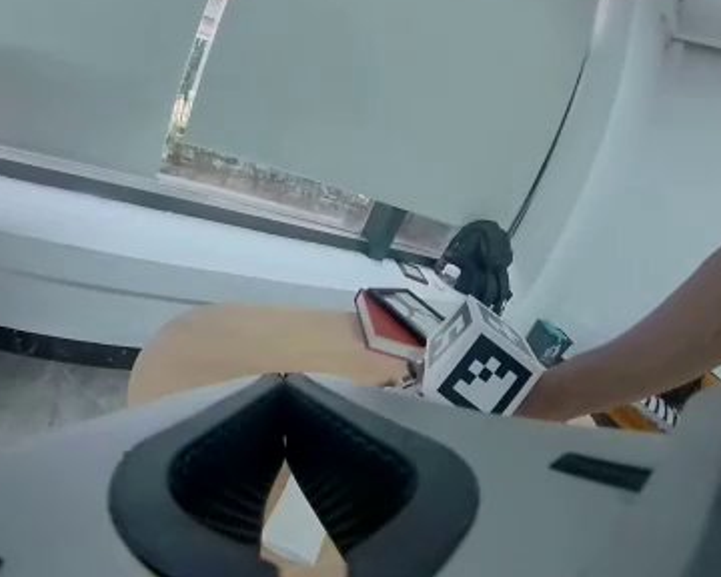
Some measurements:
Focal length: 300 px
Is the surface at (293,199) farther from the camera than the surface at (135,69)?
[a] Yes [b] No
[a]

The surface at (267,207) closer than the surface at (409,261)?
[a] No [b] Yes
[b]

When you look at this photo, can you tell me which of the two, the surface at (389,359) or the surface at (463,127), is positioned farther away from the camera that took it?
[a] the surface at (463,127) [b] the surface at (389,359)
[a]

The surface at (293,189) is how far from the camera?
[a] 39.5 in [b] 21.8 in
[a]

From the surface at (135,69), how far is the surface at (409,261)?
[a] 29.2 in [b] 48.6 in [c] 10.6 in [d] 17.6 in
[b]

